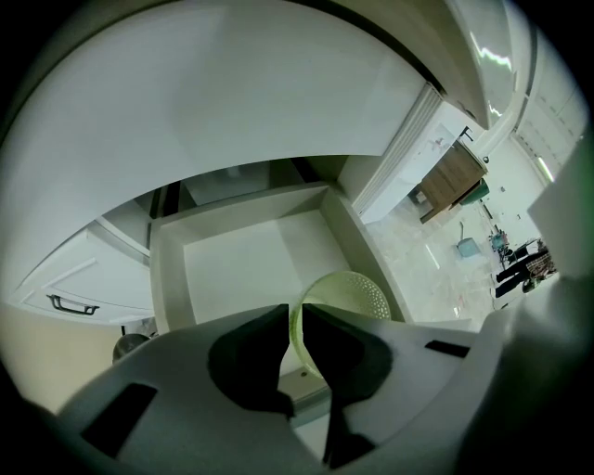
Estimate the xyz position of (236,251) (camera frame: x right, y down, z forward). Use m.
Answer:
(-0.088, 0.022, 0.192)

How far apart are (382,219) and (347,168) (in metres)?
1.06

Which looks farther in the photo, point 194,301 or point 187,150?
point 194,301

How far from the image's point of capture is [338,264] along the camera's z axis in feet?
0.70

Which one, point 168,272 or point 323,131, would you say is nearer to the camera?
point 323,131

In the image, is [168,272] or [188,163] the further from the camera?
[168,272]

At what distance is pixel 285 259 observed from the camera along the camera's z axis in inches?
7.99

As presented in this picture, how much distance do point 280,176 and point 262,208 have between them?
137 millimetres

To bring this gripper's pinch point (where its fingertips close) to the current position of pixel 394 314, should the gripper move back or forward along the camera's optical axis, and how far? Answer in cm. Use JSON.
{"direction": "forward", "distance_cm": 3.6}

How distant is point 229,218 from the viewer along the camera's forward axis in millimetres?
179

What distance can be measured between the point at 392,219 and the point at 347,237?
45.20 inches

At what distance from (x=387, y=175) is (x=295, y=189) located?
0.441 ft

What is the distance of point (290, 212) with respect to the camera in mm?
228

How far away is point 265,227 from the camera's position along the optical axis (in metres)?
0.22

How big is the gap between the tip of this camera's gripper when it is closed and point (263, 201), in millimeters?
134

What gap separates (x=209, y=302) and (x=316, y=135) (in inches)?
8.60

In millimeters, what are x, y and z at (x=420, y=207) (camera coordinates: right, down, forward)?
(1407, -339, 1270)

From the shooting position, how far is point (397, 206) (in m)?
1.16

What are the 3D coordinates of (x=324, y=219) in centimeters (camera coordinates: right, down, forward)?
(4.8, -3.1, 24.3)

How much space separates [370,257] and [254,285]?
161mm

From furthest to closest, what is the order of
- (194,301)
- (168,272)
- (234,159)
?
1. (194,301)
2. (168,272)
3. (234,159)

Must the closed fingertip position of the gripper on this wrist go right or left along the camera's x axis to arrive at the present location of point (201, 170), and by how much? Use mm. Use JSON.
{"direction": "left", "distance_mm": 71}

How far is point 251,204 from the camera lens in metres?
0.18

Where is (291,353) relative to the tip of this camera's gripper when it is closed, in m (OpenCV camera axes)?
(-0.015, 0.101, 0.043)

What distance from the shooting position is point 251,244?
201 mm

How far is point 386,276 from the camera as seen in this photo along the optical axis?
157 mm

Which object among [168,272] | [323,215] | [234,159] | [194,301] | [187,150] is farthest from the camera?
[323,215]
